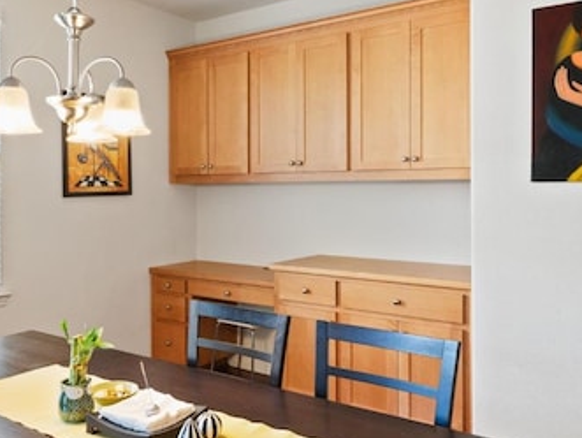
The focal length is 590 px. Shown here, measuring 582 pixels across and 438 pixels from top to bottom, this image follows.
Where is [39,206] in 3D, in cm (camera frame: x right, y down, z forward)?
(-153, -7, 342)

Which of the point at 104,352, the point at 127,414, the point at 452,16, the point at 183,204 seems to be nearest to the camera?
the point at 127,414

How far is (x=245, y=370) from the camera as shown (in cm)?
413

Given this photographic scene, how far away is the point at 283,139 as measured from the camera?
12.7 feet

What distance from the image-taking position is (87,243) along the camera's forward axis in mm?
3753

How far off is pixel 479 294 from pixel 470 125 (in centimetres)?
86

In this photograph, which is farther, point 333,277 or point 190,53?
point 190,53

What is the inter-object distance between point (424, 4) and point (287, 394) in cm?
236

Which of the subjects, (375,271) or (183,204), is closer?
(375,271)

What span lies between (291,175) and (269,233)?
2.16 ft

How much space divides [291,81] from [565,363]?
219 cm

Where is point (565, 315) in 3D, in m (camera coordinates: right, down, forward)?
(1.18, 0.42, 2.77)

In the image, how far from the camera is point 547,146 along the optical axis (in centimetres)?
274

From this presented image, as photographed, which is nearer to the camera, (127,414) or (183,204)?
(127,414)

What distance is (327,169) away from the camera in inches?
146

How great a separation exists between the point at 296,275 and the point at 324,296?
0.72 feet

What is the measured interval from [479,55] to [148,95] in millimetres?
2334

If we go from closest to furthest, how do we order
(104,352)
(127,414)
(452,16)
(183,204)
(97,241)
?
(127,414)
(104,352)
(452,16)
(97,241)
(183,204)

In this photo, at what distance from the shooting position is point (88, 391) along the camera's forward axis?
167 centimetres

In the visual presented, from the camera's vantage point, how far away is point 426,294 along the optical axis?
317 centimetres

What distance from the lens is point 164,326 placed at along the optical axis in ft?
13.9

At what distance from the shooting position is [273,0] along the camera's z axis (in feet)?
13.7

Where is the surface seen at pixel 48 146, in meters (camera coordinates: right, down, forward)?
(-1.50, -0.44, 3.46)
